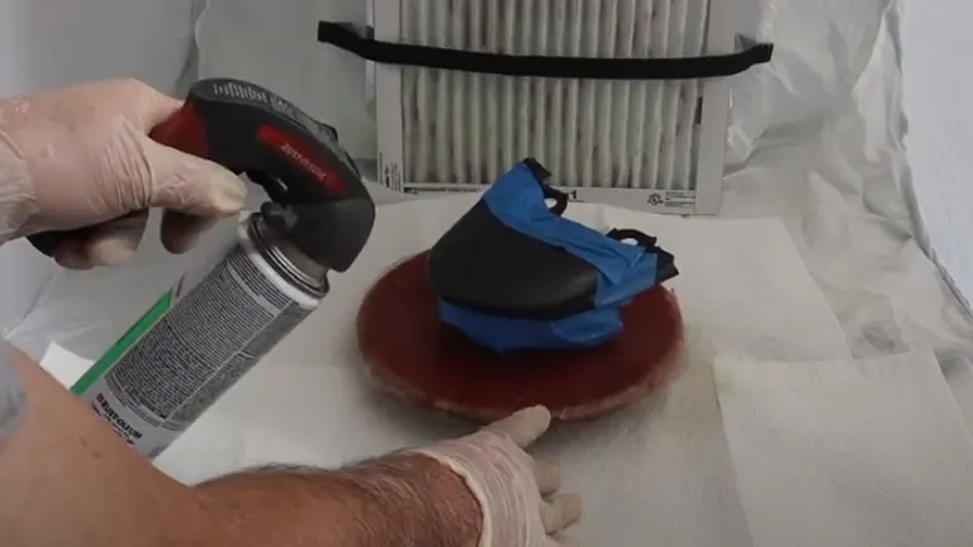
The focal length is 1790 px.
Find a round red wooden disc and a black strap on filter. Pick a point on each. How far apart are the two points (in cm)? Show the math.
Round red wooden disc: at (515, 374), depth ~ 163.6 cm
Black strap on filter: at (539, 63), depth ~ 190.8 cm
Difference across the image ~ 31.7 cm
Depth difference = 190.8 - 163.6 = 27.2 cm
Distance = sqrt(difference across the image**2 + depth difference**2) = sqrt(31.7**2 + 27.2**2) = 41.8 cm
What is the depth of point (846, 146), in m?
2.059
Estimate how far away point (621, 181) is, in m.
2.002
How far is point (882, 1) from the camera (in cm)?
204.9
